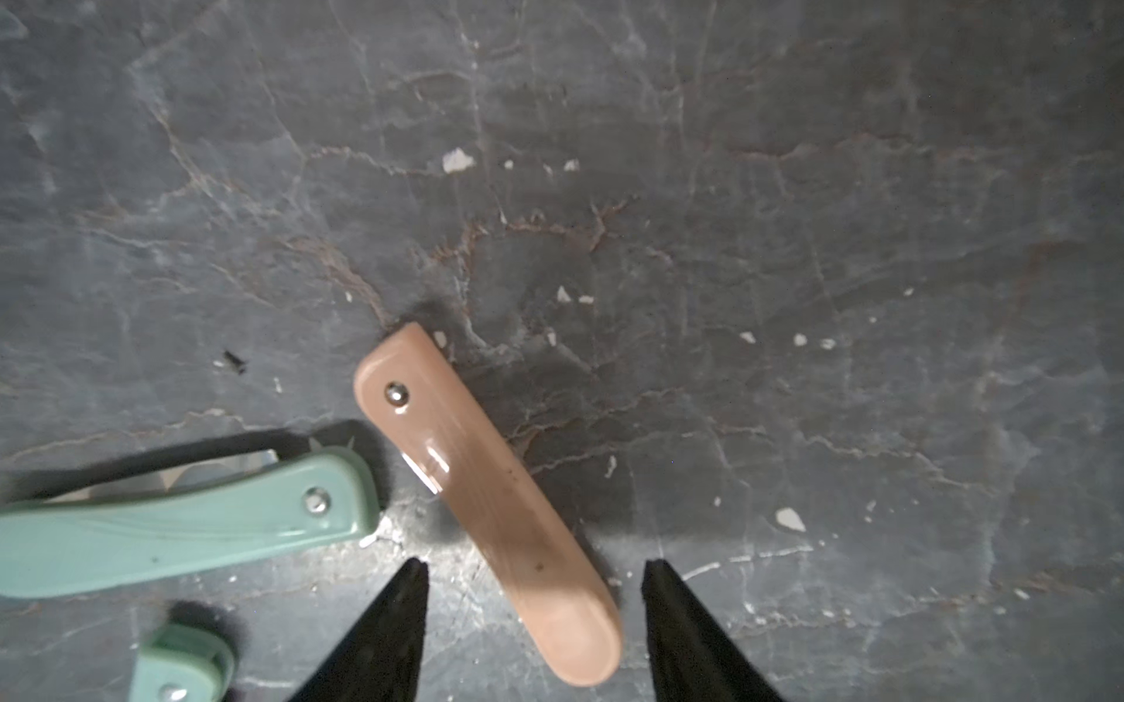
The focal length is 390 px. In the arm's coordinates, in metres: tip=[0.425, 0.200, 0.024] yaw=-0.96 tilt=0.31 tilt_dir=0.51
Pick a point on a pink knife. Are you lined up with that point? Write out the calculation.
Pink knife: pixel (487, 498)
Going straight down, the gripper lands at: (543, 559)
Offset right in the image ≈ -0.014 m
Offset up in the image ≈ 0.015 m
Image right, in the arm's axes = (cos(yaw), sin(yaw)) = (cos(-0.96), sin(-0.96)) = (0.574, -0.819)
Image up, in the arm's axes = (-sin(yaw), cos(yaw)) = (0.819, 0.574)
Move = offset right × image right + offset up × image up = -0.014 × (0.574, -0.819) + 0.015 × (0.819, 0.574) = (0.004, 0.020) m
Goal = tip + move = (0.425, 0.200) + (0.004, 0.020) = (0.429, 0.220) m
Distance to move = √(0.004² + 0.020²) = 0.02040 m
Lined up (within 0.02 m)? 0.02040 ≥ 0.02, so no
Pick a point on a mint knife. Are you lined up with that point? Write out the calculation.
Mint knife: pixel (182, 527)
Going straight down, the gripper lands at: (543, 559)
Offset right in the image ≈ -0.085 m
Offset up in the image ≈ 0.011 m
Image right, in the arm's axes = (cos(yaw), sin(yaw)) = (cos(-0.96), sin(-0.96)) = (0.574, -0.819)
Image up, in the arm's axes = (-sin(yaw), cos(yaw)) = (0.819, 0.574)
Move = offset right × image right + offset up × image up = -0.085 × (0.574, -0.819) + 0.011 × (0.819, 0.574) = (-0.040, 0.076) m
Goal = tip + move = (0.425, 0.200) + (-0.040, 0.076) = (0.385, 0.276) m
Distance to move = √((-0.040)² + 0.076²) = 0.086 m
Lined up (within 0.02 m)? 0.086 ≥ 0.02, so no
